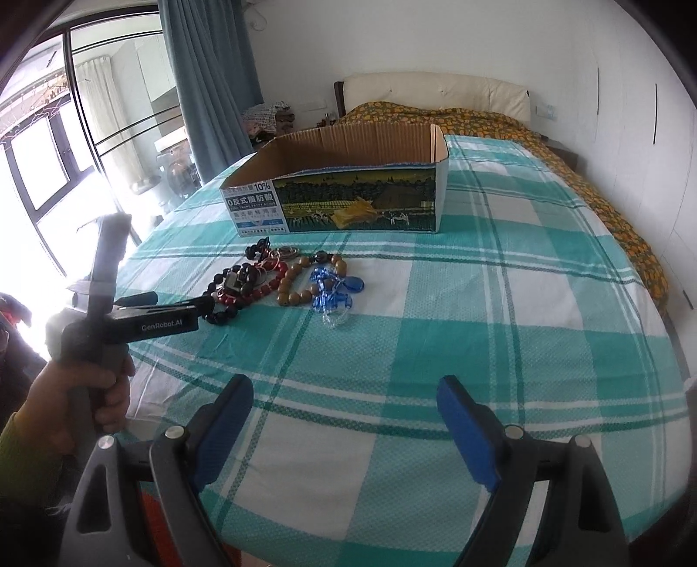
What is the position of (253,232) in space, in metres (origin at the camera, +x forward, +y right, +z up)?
(0.351, -0.126, 0.097)

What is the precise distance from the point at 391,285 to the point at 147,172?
3.355m

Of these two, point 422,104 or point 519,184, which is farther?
point 422,104

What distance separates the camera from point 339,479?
0.459 feet

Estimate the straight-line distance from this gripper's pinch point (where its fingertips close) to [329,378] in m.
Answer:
0.067

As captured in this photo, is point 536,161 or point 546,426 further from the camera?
point 536,161

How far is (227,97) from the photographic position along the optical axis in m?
1.409

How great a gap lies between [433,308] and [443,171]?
151 millimetres

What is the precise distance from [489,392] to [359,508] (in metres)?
0.116

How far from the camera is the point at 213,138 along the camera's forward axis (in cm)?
145.6

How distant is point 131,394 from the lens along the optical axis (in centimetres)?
19.9

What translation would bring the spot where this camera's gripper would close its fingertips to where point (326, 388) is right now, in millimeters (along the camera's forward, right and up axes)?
(57, -13, -26)

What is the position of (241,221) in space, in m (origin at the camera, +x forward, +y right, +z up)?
(0.342, -0.142, 0.112)

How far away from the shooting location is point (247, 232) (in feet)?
1.161

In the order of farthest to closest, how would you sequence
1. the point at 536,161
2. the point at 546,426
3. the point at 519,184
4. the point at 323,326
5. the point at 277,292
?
the point at 536,161, the point at 519,184, the point at 277,292, the point at 323,326, the point at 546,426

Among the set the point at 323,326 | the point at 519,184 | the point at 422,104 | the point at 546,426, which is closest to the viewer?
the point at 546,426

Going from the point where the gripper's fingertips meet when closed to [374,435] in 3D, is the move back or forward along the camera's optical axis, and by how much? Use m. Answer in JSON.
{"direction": "forward", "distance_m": 0.027}

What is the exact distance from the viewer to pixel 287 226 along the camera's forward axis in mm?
333

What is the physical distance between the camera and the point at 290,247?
12.58 inches

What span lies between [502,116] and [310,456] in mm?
2511

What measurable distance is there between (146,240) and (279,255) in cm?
40.7

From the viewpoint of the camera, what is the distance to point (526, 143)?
4.513ft

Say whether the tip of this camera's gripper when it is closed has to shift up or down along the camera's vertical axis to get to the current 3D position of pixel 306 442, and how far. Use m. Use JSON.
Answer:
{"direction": "down", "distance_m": 0.057}

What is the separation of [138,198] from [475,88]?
3519 mm

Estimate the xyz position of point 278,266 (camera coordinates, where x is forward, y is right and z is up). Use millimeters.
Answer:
(289, -73, 39)

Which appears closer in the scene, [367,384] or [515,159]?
[367,384]

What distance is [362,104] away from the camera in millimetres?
1790
